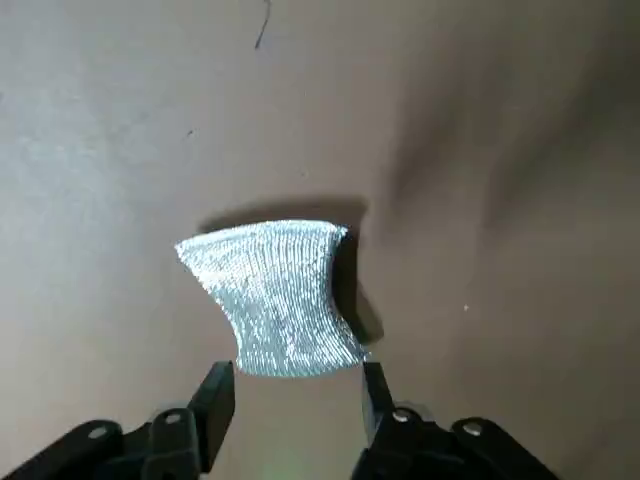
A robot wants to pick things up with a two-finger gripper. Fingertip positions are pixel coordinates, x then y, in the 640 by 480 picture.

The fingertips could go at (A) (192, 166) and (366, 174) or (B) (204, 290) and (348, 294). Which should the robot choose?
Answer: B

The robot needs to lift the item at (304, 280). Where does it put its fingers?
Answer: [[215, 307], [351, 289]]

